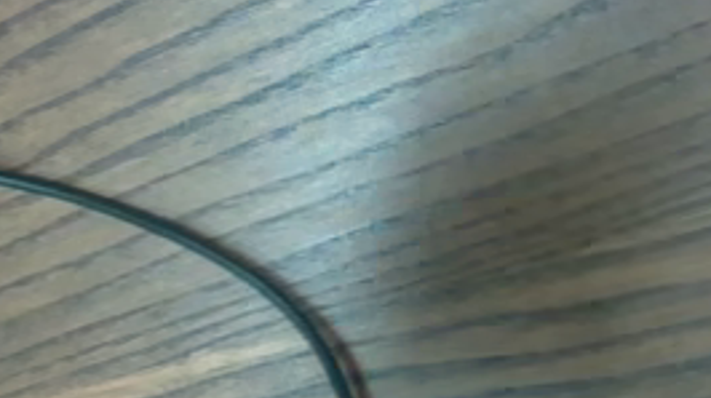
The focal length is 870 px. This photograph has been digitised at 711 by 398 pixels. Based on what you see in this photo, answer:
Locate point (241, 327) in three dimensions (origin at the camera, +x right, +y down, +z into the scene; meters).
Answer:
(-0.027, 0.031, 0.205)

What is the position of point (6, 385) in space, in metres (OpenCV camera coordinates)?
(-0.090, 0.048, 0.216)

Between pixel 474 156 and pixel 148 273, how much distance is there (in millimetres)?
82

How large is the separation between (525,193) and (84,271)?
0.106 meters

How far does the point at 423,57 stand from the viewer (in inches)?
7.53

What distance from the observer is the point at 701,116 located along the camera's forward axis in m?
0.185

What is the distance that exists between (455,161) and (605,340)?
52mm

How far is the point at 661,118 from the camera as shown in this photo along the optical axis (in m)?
0.186

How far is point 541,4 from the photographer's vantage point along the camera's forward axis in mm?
187

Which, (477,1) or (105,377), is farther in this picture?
(105,377)

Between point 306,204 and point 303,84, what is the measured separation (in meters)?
0.027

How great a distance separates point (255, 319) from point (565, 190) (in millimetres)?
77

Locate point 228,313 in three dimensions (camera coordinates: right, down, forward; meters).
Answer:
(-0.030, 0.028, 0.205)

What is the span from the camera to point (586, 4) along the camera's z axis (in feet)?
0.608

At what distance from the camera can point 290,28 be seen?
19.4 centimetres

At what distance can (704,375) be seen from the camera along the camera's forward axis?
192 millimetres

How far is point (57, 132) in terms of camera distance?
0.671ft

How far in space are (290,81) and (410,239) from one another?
0.145 ft

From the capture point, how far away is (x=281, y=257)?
7.92 inches
